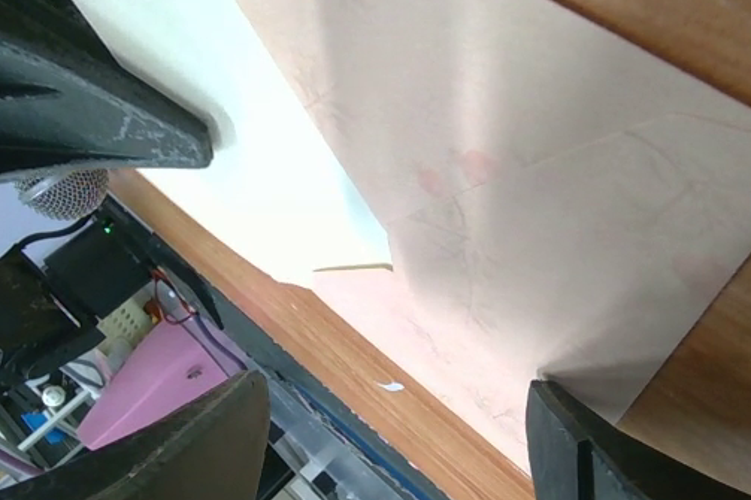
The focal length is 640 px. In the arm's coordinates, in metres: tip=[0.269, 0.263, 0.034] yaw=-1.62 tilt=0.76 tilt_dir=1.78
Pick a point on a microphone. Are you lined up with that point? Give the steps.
Microphone: pixel (64, 197)
Going straight down, the gripper lands at: (458, 323)
Error right in the image ≈ -0.263 m
Error up in the image ≈ -0.139 m, after correcting for the viewing angle (in raw pixels, the point is above the landing spot)
Image right, in the arm's axes = (cos(yaw), sin(yaw)) = (cos(-1.62), sin(-1.62)) = (-0.049, -0.999)
Image up, in the arm's axes = (-sin(yaw), cos(yaw)) = (0.999, -0.049)
Move = error right × image right + error up × image up = -0.263 × (-0.049, -0.999) + (-0.139) × (0.999, -0.049) = (-0.126, 0.270) m
Goal = tip + move = (0.269, 0.263) + (-0.126, 0.270) = (0.143, 0.533) m
Distance to move = √((-0.126)² + 0.270²) = 0.298 m
Lined up (within 0.02 m)? 0.298 ≥ 0.02, so no
